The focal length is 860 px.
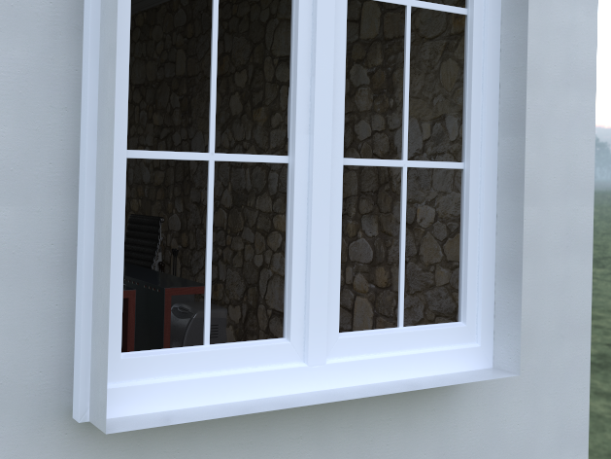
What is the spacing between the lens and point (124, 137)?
92.1 inches

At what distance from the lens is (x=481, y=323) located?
3112mm

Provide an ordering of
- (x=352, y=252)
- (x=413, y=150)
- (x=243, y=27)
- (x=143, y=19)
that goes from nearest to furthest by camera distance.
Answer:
(x=413, y=150)
(x=352, y=252)
(x=243, y=27)
(x=143, y=19)

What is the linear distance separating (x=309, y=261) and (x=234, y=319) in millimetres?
3563

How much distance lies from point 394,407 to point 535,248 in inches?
34.7

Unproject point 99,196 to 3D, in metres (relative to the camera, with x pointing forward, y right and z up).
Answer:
(2.26, -0.55, 0.09)

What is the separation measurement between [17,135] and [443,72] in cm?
255

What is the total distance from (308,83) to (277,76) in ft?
9.99

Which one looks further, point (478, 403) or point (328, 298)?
point (478, 403)

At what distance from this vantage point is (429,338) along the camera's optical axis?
3.00 metres

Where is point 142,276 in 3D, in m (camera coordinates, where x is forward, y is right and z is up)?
(5.03, -0.95, -0.27)

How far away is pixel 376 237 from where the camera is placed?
4.80m

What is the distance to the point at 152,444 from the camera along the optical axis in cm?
259

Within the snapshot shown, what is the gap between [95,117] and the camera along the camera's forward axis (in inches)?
89.5

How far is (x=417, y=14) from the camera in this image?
447 cm

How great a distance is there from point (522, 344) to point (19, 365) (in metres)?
1.95

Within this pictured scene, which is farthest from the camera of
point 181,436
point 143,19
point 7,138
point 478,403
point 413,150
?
point 143,19

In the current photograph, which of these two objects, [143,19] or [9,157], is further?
[143,19]

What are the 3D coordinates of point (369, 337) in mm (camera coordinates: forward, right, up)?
(2858, 209, -352)

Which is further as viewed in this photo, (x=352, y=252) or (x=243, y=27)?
(x=243, y=27)

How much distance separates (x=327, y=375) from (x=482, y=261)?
740mm

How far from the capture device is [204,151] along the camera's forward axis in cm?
656

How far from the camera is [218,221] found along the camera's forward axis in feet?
20.9
